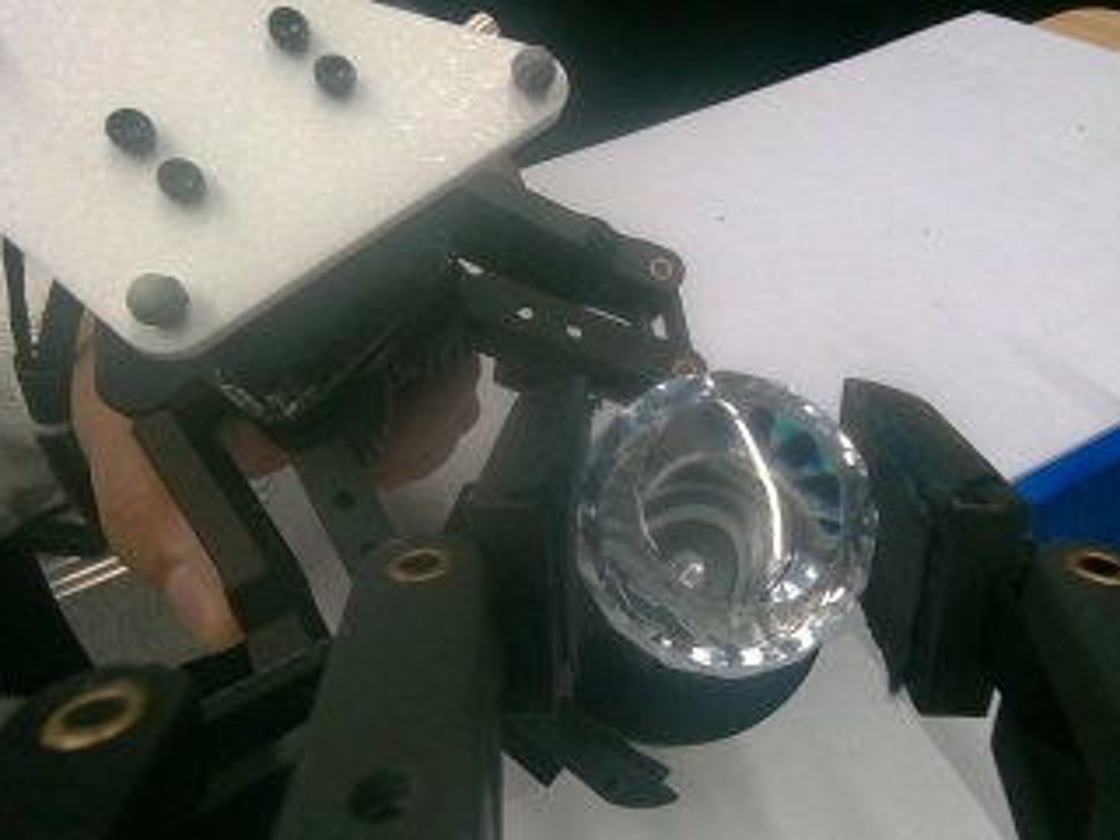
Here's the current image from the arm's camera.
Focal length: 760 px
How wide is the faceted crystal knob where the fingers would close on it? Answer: About 0.032 m across.
